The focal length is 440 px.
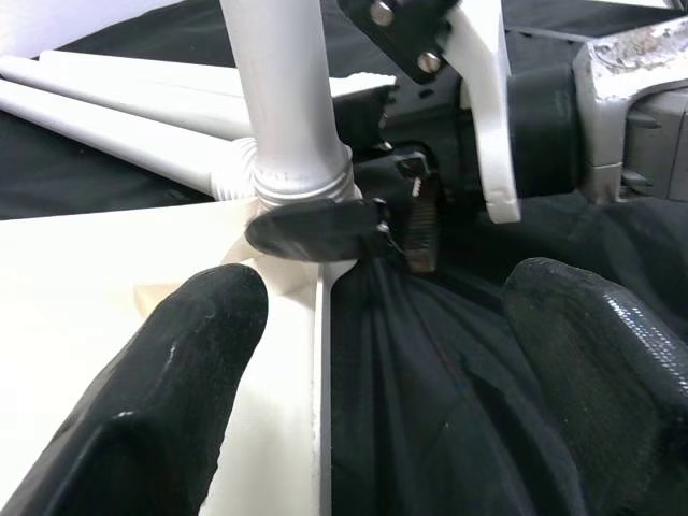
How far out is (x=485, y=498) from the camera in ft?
0.433

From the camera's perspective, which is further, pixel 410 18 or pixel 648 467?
pixel 410 18

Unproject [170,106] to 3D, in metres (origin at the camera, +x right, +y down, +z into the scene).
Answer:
(-0.125, -0.105, 0.309)

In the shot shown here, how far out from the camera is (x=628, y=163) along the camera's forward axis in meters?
0.136

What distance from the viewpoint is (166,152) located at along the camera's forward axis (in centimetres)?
25.6

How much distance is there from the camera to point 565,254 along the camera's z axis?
20.1 centimetres

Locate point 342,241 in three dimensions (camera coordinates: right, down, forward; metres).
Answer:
(-0.002, -0.005, 0.161)

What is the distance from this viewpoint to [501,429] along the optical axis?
0.478 ft

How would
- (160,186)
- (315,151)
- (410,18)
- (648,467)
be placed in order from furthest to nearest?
(160,186)
(315,151)
(410,18)
(648,467)

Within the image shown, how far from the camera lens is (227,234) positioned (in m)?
0.193

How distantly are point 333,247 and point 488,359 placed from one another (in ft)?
0.235

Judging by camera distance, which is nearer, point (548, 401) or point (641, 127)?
point (548, 401)

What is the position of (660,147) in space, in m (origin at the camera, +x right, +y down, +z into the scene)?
(0.091, -0.031, 0.127)

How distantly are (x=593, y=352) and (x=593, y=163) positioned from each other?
0.290 ft

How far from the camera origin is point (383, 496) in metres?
0.134

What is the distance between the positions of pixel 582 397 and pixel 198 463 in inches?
2.44

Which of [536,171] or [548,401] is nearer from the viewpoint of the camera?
[548,401]

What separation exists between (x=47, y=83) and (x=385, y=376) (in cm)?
39.5

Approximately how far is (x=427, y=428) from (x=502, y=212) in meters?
0.076

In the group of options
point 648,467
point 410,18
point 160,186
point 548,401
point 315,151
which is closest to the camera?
point 648,467

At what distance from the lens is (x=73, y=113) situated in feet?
1.026

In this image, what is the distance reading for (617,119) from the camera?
0.410ft

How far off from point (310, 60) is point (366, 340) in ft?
0.341
